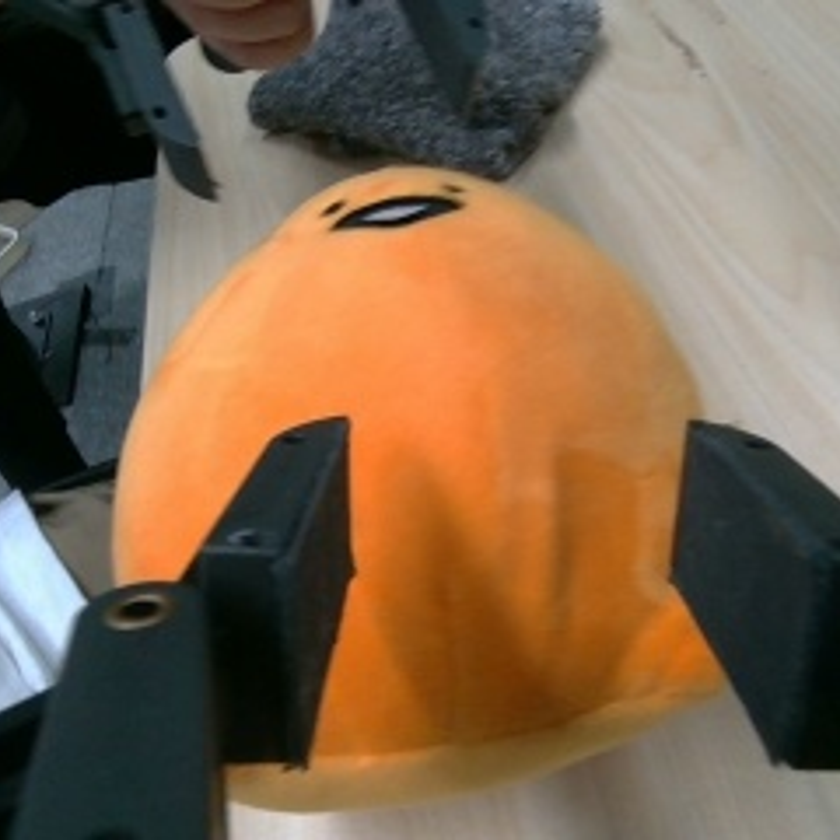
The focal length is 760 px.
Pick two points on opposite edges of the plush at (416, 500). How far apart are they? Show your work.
Actual span: about 12.2 cm
Opposite edges: (281, 229), (550, 767)
Span in the image = sqrt((550 - 281)^2 + (767 - 229)^2) = 602 px
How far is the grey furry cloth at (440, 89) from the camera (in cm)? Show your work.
Actual span: about 15.3 cm
Opposite edges: (253, 89), (572, 89)
Span in the image = 572 - 253 = 319 px
Distance from the camera = focal length * actual span / span in the image = 760 * 15.3 / 319 = 36.5 cm
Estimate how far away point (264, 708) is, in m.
0.072
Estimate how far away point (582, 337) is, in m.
0.145
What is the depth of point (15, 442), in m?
0.524
